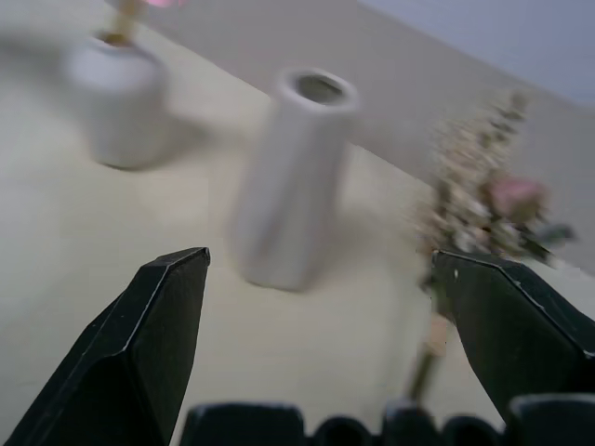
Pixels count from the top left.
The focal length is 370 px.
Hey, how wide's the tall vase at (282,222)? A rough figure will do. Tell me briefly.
Around 6 cm, I'd say.
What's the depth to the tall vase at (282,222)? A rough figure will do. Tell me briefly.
24 cm or so.
